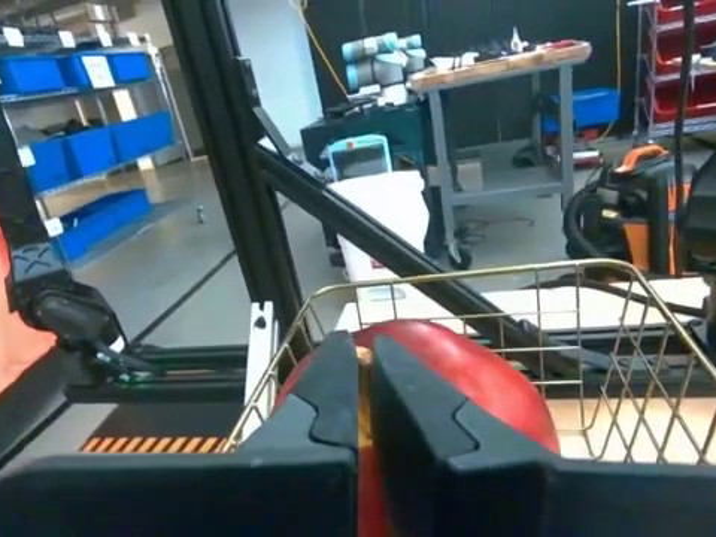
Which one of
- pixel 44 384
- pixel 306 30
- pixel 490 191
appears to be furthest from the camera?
pixel 306 30

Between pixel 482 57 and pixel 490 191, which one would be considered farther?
pixel 490 191

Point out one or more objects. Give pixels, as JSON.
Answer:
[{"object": "red apple", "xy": [472, 379]}]

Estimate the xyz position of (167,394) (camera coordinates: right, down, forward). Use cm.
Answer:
(-19.4, 12.8, 47.8)

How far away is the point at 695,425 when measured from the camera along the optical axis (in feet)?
1.125

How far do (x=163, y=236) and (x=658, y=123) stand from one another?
12.141 feet

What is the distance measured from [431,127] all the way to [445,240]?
0.594 metres

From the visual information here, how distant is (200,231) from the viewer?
381.5 centimetres

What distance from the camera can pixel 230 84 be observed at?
0.362 m

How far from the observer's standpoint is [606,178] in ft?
5.548

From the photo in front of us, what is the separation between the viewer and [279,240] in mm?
403

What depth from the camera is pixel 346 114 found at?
225.1 cm

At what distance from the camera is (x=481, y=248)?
2494mm

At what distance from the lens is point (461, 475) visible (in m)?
0.054

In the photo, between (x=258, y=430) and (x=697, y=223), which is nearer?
(x=258, y=430)

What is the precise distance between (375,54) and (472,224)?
1.133 metres

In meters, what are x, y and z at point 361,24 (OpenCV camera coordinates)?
(0.019, -1.591, 3.148)

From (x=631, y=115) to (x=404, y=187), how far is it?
7.812ft
